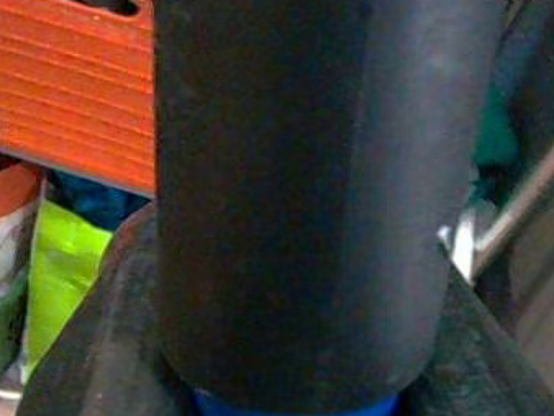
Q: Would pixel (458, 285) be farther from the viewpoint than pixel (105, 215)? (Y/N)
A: N.
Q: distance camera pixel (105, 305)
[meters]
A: About 0.066 meters.
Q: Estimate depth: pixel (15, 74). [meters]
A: About 0.596 meters.
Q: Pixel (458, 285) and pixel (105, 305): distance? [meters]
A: About 0.037 meters.
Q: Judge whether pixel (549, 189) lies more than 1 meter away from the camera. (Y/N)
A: N.
